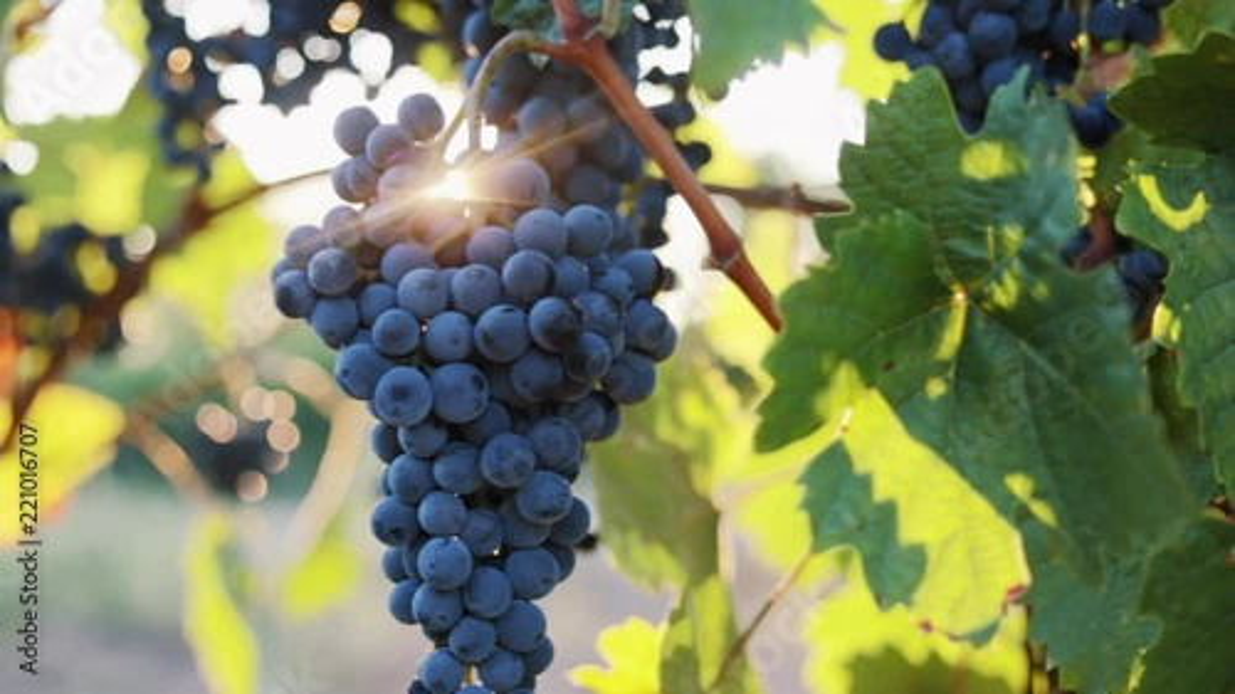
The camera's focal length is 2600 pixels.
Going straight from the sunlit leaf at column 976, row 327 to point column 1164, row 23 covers 22 centimeters.
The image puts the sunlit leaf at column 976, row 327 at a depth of 74 centimeters.
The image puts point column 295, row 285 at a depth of 78 centimeters.
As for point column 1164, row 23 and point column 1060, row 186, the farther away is point column 1164, row 23.
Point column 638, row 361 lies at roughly 79 centimeters from the camera.
